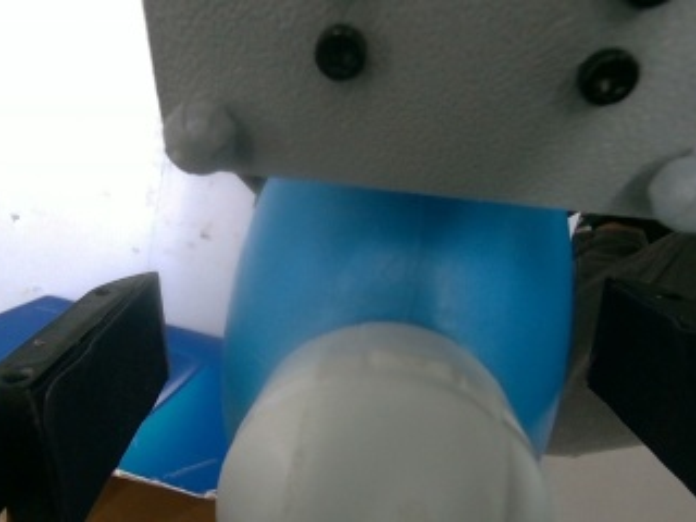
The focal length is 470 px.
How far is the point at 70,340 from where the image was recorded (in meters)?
0.08

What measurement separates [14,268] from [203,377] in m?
0.20

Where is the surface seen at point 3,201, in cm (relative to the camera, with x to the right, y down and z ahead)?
(-27.3, -4.7, 36.0)

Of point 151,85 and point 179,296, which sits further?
point 179,296

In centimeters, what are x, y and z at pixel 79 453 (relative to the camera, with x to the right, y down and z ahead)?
(-4.7, 3.4, 8.0)

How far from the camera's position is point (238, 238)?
14.00 inches

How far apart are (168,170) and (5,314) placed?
0.15 m

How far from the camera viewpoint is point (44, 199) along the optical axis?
35.7cm

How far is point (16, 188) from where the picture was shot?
357mm

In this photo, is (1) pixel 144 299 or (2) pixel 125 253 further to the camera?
(2) pixel 125 253

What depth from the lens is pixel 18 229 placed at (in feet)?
1.20

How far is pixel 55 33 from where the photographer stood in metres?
0.33

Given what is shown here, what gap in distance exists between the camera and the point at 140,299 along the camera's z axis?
10.4cm

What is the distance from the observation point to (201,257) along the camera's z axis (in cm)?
36.1

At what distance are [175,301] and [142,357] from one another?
0.925ft

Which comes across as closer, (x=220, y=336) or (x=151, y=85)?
(x=151, y=85)

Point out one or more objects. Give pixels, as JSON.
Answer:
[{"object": "white cap", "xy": [390, 433]}]
